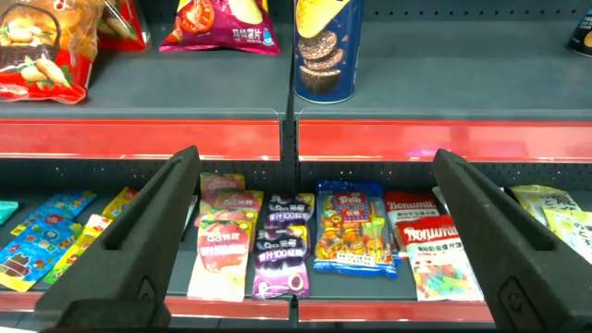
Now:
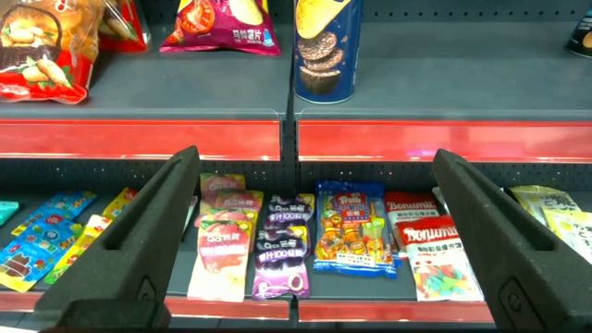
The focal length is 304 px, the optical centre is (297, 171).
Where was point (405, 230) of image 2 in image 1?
[405, 230]
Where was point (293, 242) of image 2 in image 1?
[293, 242]
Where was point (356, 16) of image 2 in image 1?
[356, 15]
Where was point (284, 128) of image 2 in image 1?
[284, 127]
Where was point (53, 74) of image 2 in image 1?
[51, 74]
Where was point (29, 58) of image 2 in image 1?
[27, 58]
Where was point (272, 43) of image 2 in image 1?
[272, 43]
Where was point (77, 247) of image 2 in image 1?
[76, 247]
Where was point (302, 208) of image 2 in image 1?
[301, 208]
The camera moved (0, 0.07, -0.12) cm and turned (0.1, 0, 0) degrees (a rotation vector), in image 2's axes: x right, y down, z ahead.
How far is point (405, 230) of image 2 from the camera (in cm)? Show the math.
In image 1: (405, 230)
Lens distortion: small
With the camera's turn undone = (405, 230) rotated by (-0.1, 0, 0) degrees = (405, 231)
Shift in y = 231 - 230 = 1 px, too small to triangulate
Depth ~ 64.4 cm
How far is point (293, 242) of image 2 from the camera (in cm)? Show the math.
In image 1: (293, 242)
Lens distortion: small
With the camera's turn undone = (293, 242) rotated by (-0.1, 0, 0) degrees = (293, 243)
Shift in y = 243 - 242 = 1 px, too small to triangulate
Depth ~ 64.3 cm
